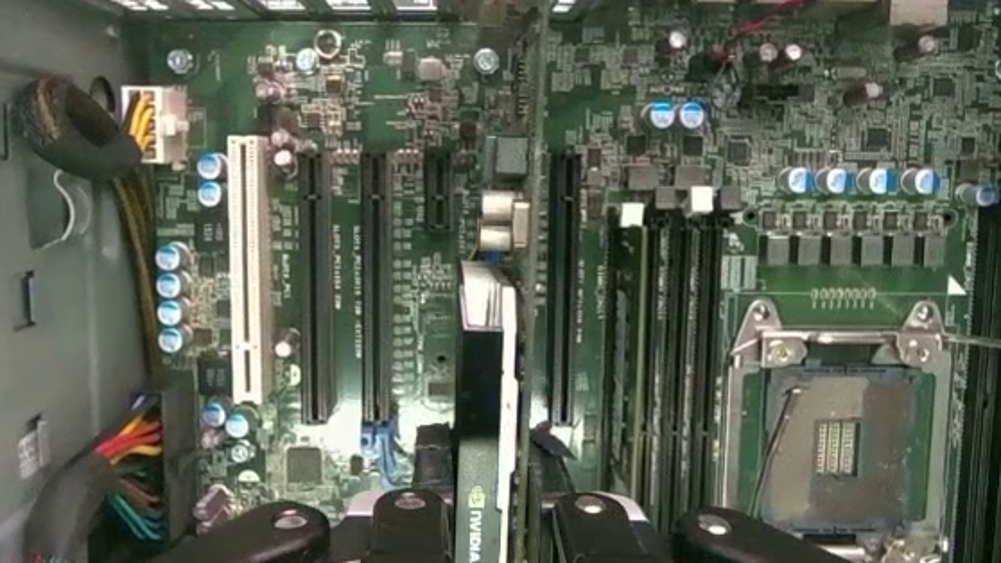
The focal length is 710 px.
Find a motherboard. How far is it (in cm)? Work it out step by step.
Position in the image: (732, 235)
Edge pixels: (160, 240), (973, 289)
Apparent span = √((973 - 160)² + (289 - 240)²) = 814 px
Physical span ≈ 27.4 cm
Depth = focal length · physical span / apparent span = 710 · 27.4 / 814 = 23.9 cm
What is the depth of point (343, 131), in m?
0.23
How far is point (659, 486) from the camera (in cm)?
24.2
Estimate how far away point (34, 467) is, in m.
0.18
